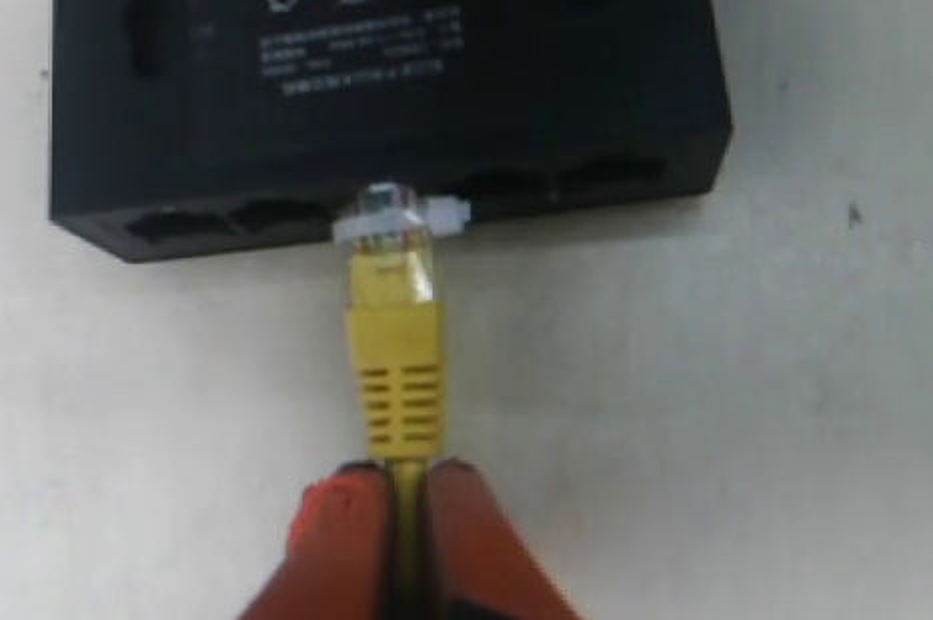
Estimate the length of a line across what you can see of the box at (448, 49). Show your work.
True size ≈ 8.1 cm
Edges: (53, 49), (717, 49)
Apparent size = 717 - 53 = 664 px
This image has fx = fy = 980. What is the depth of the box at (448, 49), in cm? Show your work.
Depth = focal length · true size / apparent size = 980 · 8.1 / 664 = 12.0 cm
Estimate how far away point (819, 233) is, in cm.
12.8
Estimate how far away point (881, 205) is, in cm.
12.8
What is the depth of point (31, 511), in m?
0.141
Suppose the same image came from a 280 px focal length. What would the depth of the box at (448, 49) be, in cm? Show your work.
Depth = focal length · true size / apparent size = 280 · 8.1 / 664 = 3.4 cm
